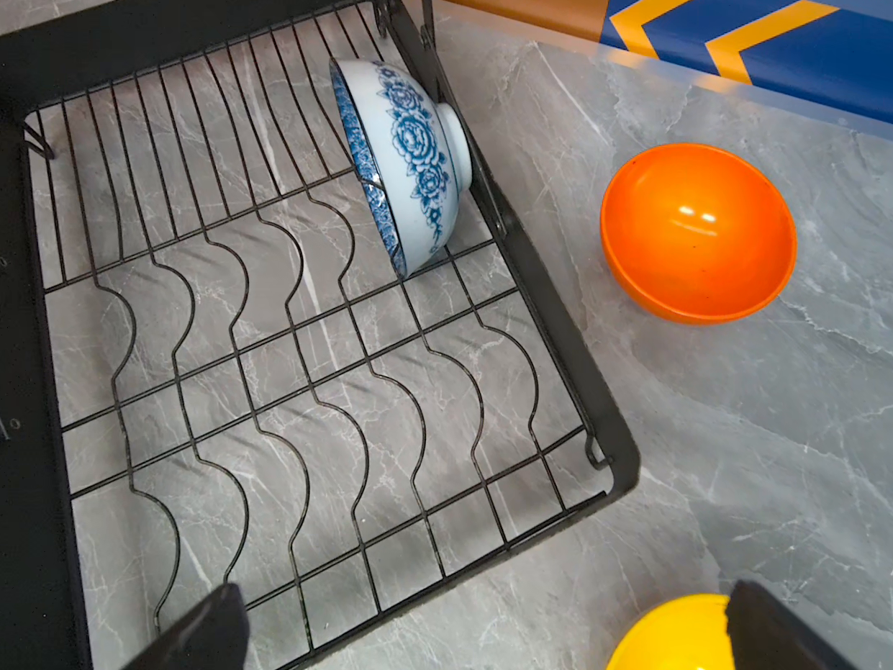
forward distance from the jaw tips along the approach axis to the dish rack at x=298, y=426: 18.1 cm.
forward distance from the jaw tips along the approach axis to the white-and-blue floral glazed round bowl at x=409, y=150: 18.7 cm.
the dish rack L/R of the gripper: Left.
vertical aim offset for the white-and-blue floral glazed round bowl, gripper frame: 5.5 cm up.
lateral gap from the gripper to the white-and-blue floral glazed round bowl: 3.4 cm left.
